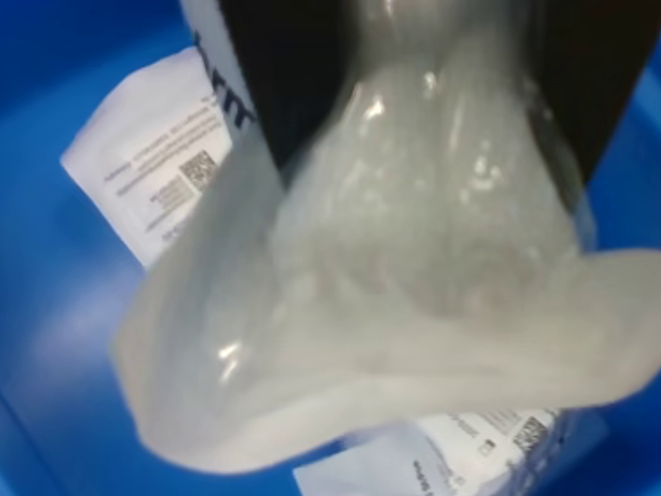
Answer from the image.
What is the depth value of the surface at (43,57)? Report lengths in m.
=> Depth: 0.32 meters.
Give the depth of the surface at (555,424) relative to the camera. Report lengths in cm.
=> It's 25 centimeters away.
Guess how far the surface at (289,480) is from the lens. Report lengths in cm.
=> 29 centimeters or so.
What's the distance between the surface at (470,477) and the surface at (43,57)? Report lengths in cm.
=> About 17 centimeters, straight-line.
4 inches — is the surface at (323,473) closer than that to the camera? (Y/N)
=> N
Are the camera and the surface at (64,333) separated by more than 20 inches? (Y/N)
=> N
